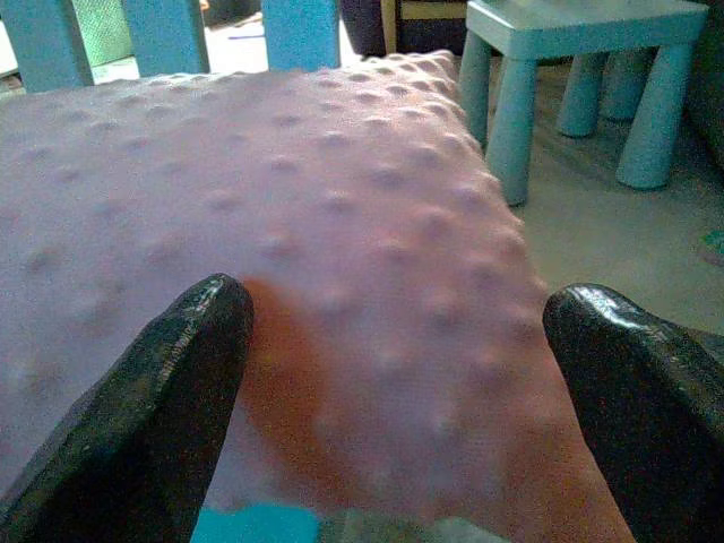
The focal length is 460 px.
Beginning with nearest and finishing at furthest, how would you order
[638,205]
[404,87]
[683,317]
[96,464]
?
[96,464] → [404,87] → [683,317] → [638,205]

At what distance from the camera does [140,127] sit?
0.550ft

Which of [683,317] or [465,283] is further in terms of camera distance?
[683,317]

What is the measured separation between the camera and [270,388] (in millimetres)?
100

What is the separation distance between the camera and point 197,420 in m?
0.07

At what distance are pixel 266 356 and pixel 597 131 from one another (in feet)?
3.54

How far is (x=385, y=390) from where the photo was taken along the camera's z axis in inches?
3.96

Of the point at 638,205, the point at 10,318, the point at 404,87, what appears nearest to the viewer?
the point at 10,318

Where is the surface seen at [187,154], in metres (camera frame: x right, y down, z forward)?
(-0.057, -0.040, 0.147)

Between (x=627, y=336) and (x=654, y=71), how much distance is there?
0.92m

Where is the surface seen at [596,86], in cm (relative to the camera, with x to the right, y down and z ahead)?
(47.8, -38.7, 91.8)

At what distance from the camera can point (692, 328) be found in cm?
60.3

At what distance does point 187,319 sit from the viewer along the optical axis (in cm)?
7.7

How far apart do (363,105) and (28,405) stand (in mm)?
146

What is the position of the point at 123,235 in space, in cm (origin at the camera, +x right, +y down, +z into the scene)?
(-6.0, -1.0, 11.5)

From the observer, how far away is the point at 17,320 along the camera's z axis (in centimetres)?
10.5

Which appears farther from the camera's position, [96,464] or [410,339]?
[410,339]

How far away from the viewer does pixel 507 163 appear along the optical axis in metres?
0.81

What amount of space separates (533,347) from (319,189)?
7.1cm

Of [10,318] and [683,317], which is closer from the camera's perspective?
[10,318]

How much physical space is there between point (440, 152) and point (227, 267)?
0.267ft

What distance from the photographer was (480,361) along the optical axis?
0.10 metres

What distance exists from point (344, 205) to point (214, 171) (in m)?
0.04
